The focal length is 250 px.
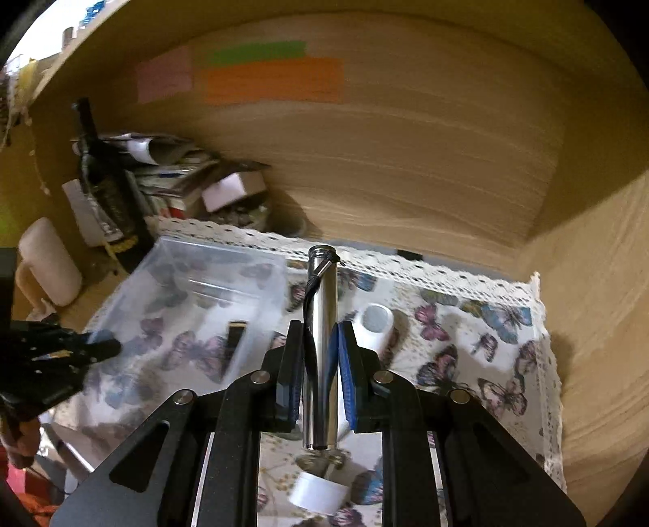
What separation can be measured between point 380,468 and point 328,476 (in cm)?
4.5

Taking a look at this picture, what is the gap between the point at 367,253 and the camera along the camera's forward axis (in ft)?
1.044

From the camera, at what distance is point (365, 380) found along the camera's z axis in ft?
0.253

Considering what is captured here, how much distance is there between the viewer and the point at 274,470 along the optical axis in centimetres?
15.8

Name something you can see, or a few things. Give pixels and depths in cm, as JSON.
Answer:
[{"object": "box", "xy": [195, 283], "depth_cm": 30.4}, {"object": "cloth", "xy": [479, 324], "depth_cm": 26.1}, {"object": "shiny metal cylinder", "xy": [323, 324], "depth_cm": 11.3}]

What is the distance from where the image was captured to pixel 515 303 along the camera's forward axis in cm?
26.4

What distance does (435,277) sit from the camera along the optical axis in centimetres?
30.1

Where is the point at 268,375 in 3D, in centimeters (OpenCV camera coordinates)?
(-1.7, 3.7, 8.0)

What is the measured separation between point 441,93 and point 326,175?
0.200m

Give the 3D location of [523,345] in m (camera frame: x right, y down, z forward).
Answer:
(0.264, 0.098, 0.229)

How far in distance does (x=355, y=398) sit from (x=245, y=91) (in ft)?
1.232

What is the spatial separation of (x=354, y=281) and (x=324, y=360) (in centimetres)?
21.1

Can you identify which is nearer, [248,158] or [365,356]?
[365,356]

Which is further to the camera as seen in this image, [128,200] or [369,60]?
[128,200]

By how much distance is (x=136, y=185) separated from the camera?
277 mm

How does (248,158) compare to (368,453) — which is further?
(248,158)

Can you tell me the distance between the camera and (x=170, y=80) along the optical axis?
0.891 feet

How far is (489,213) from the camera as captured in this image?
0.298 metres
